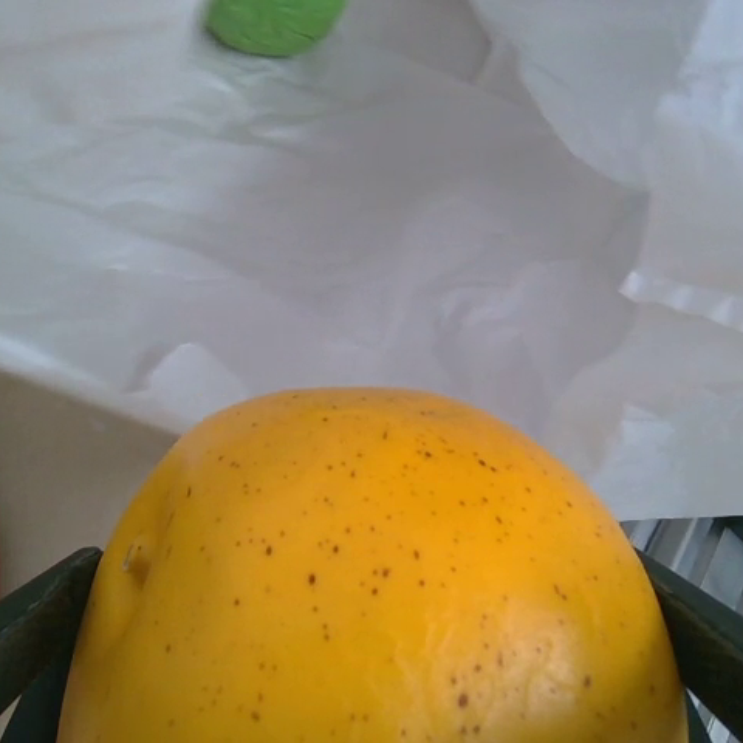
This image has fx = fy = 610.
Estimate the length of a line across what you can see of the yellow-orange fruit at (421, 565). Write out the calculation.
Real size ~ 7.2 cm
Opposite edges: (99, 565), (641, 565)
Size in the image = 641 - 99 = 542 px
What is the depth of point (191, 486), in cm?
7.4
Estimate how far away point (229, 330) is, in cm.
24.3
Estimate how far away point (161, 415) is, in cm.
22.2
